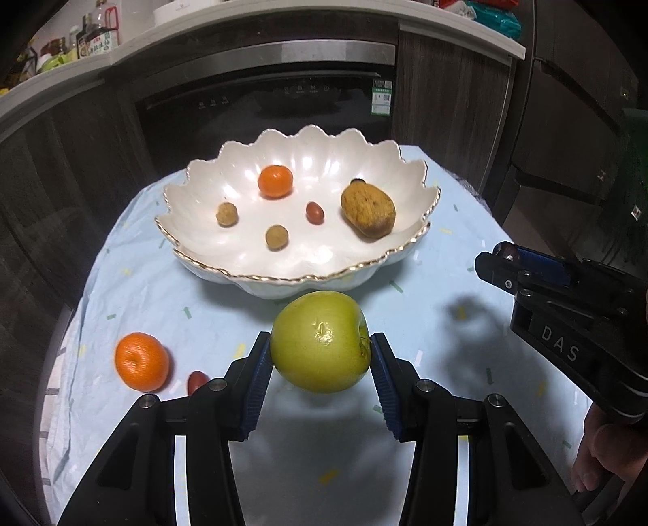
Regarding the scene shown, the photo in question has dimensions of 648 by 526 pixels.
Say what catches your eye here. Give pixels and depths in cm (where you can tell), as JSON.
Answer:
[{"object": "small red fruit", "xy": [197, 381]}, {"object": "brown pear", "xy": [367, 209], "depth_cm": 23.3}, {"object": "green apple", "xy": [320, 342], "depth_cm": 9.0}, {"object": "white scalloped bowl", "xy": [308, 279], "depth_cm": 15.3}, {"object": "loose tangerine", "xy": [142, 367], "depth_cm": 13.6}]

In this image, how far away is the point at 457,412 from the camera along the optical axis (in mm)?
62

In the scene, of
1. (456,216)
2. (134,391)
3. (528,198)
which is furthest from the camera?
(528,198)

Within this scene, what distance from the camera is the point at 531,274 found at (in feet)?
0.307

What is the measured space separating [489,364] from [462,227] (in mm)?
173

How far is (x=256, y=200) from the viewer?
298mm

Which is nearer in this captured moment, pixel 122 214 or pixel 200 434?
pixel 200 434

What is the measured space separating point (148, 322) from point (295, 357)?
0.606ft

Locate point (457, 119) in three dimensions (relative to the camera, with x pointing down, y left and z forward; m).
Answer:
(-0.378, -0.331, 0.450)

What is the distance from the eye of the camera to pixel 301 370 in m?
0.090

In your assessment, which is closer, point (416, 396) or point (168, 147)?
point (416, 396)

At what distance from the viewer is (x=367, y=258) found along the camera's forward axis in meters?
0.224

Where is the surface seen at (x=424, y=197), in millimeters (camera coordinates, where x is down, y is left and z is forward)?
(-75, -99, 217)

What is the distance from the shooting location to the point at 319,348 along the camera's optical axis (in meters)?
0.090

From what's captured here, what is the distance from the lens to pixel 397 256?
7.10 inches

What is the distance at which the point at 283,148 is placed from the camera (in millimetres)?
320

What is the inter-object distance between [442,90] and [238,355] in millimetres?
625

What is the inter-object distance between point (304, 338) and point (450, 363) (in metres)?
0.138
